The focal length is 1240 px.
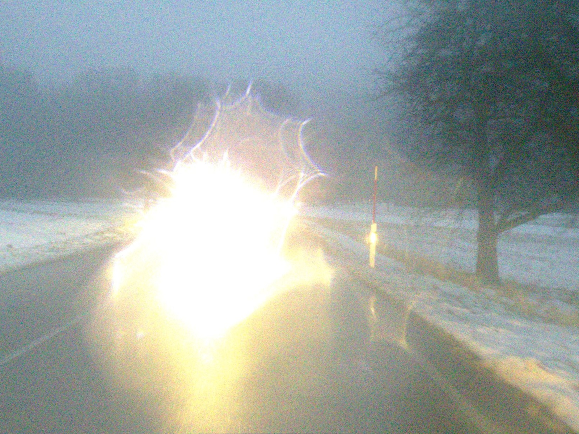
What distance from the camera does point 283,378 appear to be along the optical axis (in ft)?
34.8

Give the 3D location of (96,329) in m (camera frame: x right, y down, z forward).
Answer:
(-2.35, 1.36, 15.13)

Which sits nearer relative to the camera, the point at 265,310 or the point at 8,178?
the point at 265,310

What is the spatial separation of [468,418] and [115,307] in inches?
367

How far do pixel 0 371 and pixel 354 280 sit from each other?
12.7 metres

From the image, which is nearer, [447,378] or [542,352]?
[447,378]

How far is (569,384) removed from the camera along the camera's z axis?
388 inches

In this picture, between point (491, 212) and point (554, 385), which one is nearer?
point (554, 385)

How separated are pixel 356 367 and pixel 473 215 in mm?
18016

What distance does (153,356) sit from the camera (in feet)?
39.3

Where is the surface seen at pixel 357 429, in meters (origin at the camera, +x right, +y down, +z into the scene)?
(0.46, 1.42, 8.35)

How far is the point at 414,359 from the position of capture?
12215 mm

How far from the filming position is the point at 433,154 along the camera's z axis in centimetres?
3452

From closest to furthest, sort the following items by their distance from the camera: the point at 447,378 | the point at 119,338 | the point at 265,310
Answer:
the point at 447,378
the point at 119,338
the point at 265,310

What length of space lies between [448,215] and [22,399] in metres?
20.3

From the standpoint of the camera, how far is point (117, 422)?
8.54 m

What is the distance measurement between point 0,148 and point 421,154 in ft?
38.1

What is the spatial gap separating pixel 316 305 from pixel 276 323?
2.56 meters

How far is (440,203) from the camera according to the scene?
93.8ft

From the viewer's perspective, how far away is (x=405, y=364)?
38.1 feet

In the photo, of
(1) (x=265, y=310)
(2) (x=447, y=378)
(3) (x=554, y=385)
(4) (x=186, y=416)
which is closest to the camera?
(4) (x=186, y=416)

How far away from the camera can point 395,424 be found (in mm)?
8415

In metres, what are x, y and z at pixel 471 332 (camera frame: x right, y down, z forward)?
(2.05, 1.30, 14.01)
